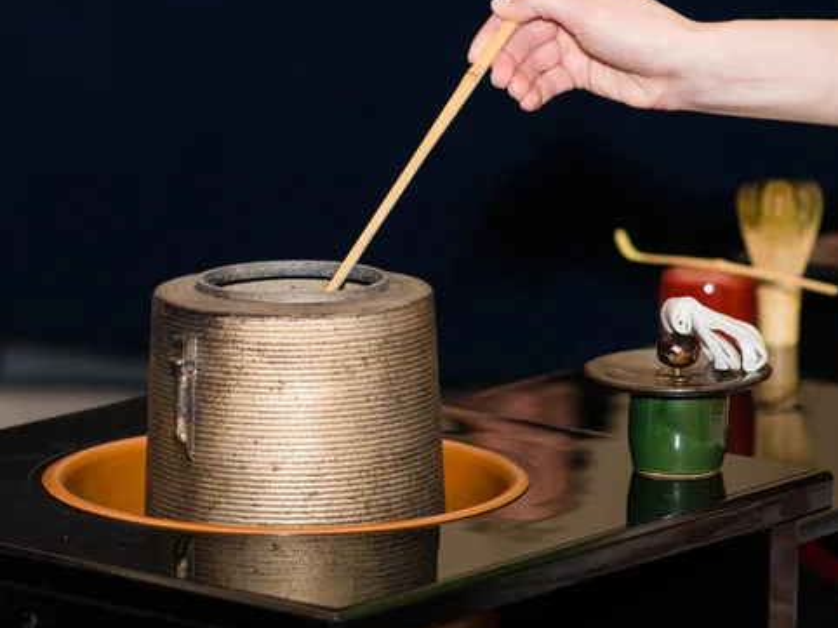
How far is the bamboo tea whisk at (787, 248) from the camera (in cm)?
238.3
